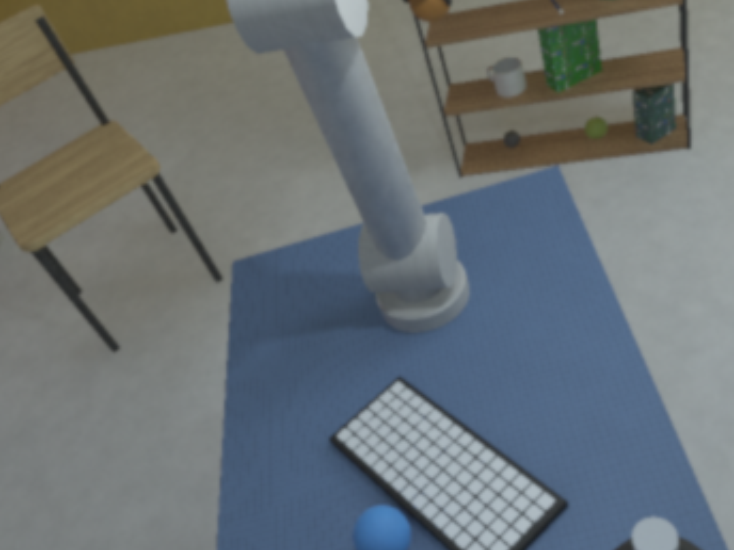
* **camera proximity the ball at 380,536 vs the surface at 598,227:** ball at 380,536
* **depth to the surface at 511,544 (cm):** 87.5
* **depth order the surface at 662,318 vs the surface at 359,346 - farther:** surface at 662,318
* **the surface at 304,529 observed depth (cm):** 99.2
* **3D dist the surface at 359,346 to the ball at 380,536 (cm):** 35.4
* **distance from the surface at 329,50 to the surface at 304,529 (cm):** 56.5
